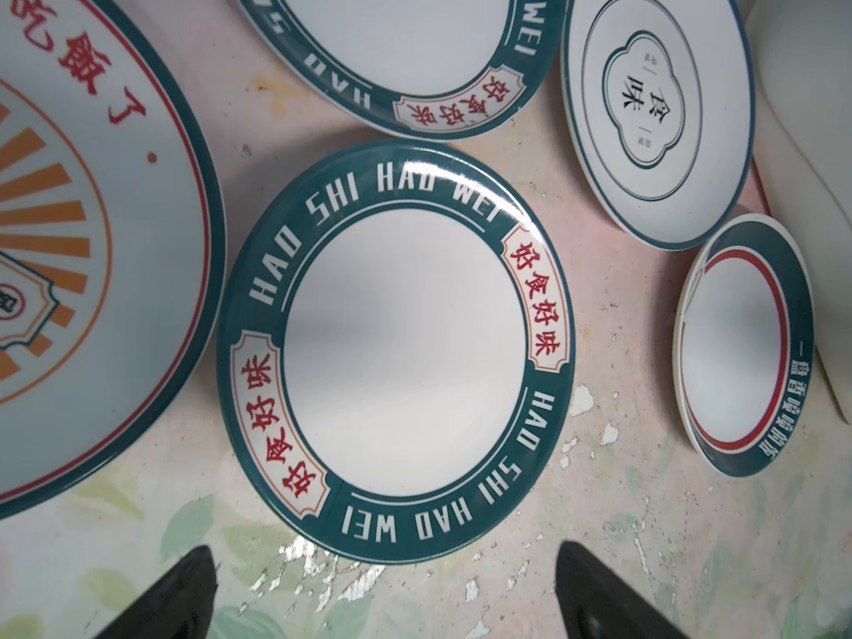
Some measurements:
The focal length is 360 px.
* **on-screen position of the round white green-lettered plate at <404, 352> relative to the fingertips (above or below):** Above.
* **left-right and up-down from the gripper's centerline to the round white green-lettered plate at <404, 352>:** 0.9 cm right; 0.2 cm up.
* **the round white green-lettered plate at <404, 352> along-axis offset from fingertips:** 9.8 cm.
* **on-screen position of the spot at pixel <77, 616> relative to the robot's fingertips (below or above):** Below.
